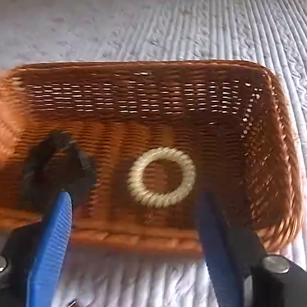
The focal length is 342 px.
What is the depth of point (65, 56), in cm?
49.4
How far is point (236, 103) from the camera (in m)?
0.33
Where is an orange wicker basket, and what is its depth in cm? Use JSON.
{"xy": [270, 146], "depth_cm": 25.3}
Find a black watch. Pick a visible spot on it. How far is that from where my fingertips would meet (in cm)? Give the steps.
Where the fingertips would meet: pixel (138, 212), depth ≈ 12.9 cm
Black watch: pixel (55, 171), depth ≈ 28.5 cm
Ahead = object depth - fingertip depth = 28.5 - 12.9 = 15.6 cm
Right of the fingertips ≈ -7.0 cm
Down from the fingertips ≈ 0.9 cm
Distance = sqrt(ahead^2 + right^2 + down^2) = sqrt(15.6^2 + (-7.0)^2 + 0.9^2) = 17.1 cm
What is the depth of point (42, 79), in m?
0.36
